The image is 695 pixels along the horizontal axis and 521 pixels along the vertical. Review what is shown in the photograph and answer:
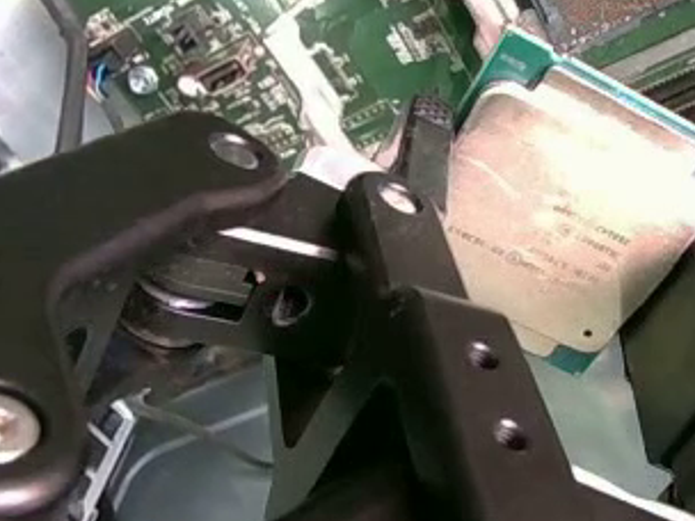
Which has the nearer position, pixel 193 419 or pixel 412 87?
pixel 412 87

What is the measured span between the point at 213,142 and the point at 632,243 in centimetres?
7.1

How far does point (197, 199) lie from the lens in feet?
0.33

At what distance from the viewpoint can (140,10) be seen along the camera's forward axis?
24.9 centimetres

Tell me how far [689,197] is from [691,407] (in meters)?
0.04

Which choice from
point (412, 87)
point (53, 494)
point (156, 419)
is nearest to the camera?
point (53, 494)

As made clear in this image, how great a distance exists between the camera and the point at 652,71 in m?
0.23

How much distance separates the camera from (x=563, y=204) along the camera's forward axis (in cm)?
14.2

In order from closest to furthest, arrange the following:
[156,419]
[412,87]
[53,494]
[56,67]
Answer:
1. [53,494]
2. [412,87]
3. [56,67]
4. [156,419]

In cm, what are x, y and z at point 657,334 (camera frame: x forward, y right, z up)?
(14.2, 5.0, -1.2)

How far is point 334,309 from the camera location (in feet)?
0.37

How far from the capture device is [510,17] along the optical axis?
0.23 m

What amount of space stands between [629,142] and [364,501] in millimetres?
85

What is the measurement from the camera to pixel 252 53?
0.25 metres

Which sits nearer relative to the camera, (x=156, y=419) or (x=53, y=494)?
(x=53, y=494)

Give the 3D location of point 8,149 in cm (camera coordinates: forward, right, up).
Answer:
(29.8, -10.3, 3.4)

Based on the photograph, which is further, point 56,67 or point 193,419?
point 193,419

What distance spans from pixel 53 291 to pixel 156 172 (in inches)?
0.95

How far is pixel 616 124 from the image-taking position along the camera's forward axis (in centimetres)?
13.8

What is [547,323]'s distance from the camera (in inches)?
5.80

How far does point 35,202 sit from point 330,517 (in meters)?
0.04

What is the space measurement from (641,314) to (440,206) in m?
0.04

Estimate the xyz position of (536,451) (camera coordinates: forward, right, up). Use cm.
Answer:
(7.8, 1.7, -1.7)
